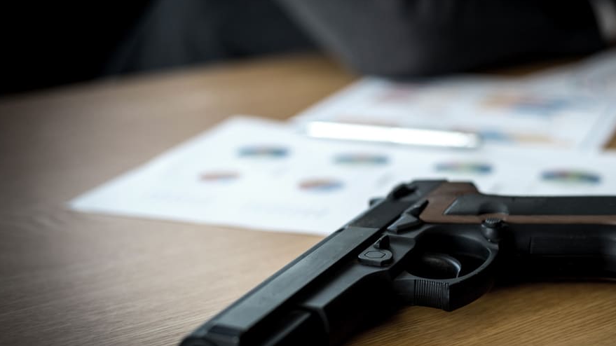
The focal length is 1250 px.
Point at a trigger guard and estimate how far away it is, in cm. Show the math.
Location: (448, 286)
Edge pixels: (401, 296), (495, 274)
Apparent size = sqrt((495 - 401)^2 + (296 - 274)^2) = 97 px
Actual size ≈ 3.9 cm
Distance from the camera = focal length * actual size / apparent size = 1250 * 3.9 / 97 = 50.3 cm
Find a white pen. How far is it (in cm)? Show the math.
Location: (390, 135)
Edge pixels: (304, 128), (480, 140)
Apparent size = sqrt((480 - 304)^2 + (140 - 128)^2) = 176 px
Actual size ≈ 10.1 cm
Distance from the camera = focal length * actual size / apparent size = 1250 * 10.1 / 176 = 71.7 cm
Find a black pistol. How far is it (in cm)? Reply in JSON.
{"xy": [420, 272], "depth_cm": 51.9}
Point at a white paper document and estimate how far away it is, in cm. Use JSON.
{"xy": [338, 178], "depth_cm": 66.0}
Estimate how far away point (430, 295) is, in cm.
49.7
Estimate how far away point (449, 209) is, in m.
0.529
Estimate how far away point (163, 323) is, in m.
0.513
